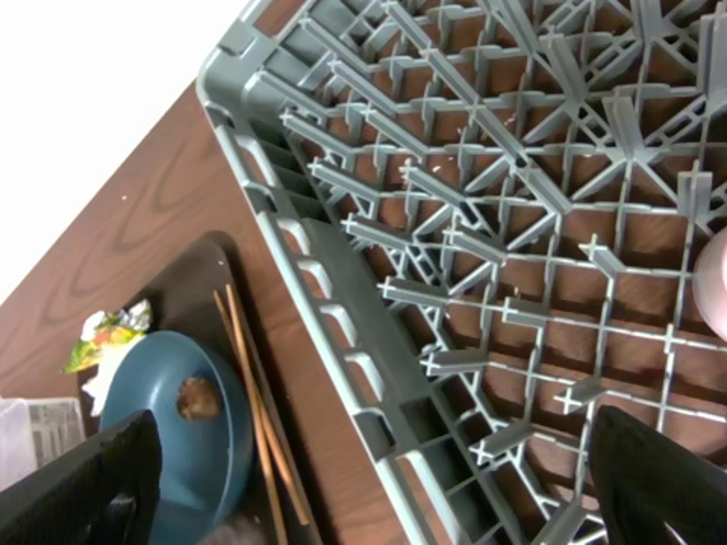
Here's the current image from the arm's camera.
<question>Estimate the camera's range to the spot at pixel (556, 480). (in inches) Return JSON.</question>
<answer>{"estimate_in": 12.3}</answer>
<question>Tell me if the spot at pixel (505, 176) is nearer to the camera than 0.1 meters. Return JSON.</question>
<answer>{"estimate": false}</answer>
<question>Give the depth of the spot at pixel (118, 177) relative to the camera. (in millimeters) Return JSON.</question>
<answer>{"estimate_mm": 664}</answer>
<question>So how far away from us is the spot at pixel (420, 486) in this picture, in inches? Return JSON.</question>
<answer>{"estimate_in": 12.0}</answer>
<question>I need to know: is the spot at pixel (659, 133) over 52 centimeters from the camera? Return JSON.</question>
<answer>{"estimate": false}</answer>
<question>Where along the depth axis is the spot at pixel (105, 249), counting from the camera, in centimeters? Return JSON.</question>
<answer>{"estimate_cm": 66.2}</answer>
